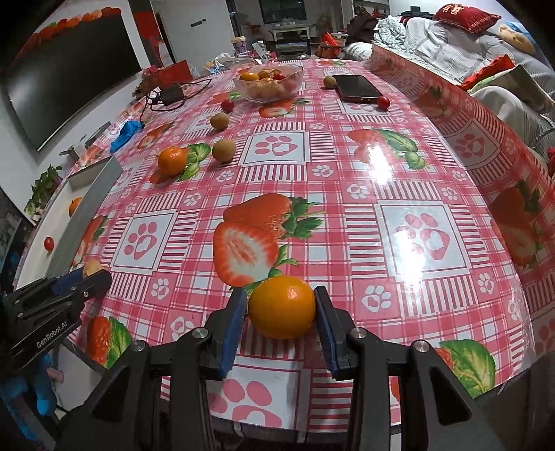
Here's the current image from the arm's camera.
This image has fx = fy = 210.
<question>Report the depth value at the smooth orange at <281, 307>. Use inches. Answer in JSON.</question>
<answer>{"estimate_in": 3.8}</answer>
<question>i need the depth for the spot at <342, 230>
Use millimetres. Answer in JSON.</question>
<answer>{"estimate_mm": 150}</answer>
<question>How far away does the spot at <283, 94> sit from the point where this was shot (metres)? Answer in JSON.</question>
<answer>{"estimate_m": 0.295}</answer>
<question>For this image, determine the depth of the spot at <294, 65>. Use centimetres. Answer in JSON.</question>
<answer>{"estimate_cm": 47.7}</answer>
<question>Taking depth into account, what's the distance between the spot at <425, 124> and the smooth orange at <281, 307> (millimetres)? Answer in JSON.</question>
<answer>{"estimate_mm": 313}</answer>
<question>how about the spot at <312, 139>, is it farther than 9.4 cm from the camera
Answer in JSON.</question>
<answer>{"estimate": true}</answer>
